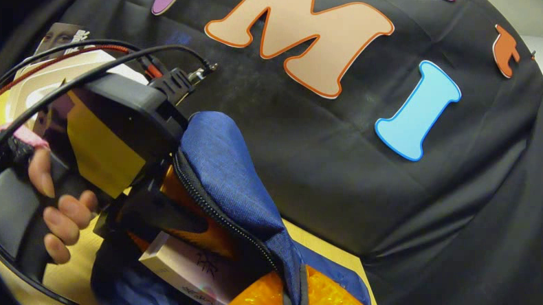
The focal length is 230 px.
camera depth of the spot at pixel x=379, y=96 - 443 mm
the spot at pixel x=461, y=198 z distance from camera - 468 mm
the spot at pixel x=335, y=110 range from camera - 459 mm
estimated depth of the black cloth wall at x=409, y=216 - 503 mm
camera distance the spot at pixel x=427, y=163 minus the spot at pixel x=306, y=279 - 365 mm
Euclidean the black cloth wall at x=409, y=216–the spot at pixel x=335, y=110 - 397 mm
distance between the spot at pixel x=461, y=198 and the spot at pixel x=398, y=56 - 507 mm
lens-to-spot at pixel x=436, y=56 distance - 403 mm
